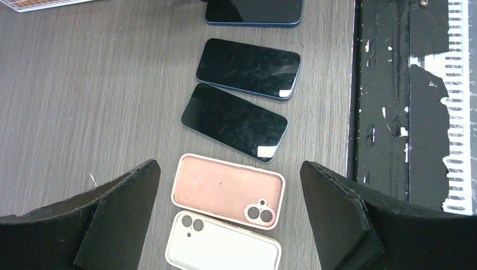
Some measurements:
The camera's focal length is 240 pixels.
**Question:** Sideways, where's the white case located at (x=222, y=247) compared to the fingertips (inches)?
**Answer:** 0.7in left.

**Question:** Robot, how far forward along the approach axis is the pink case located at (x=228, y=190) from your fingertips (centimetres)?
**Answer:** 7.7cm.

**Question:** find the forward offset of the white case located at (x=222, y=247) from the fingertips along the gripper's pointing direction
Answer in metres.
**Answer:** 0.013m.

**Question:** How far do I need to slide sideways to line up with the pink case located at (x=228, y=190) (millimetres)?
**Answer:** 11mm left.

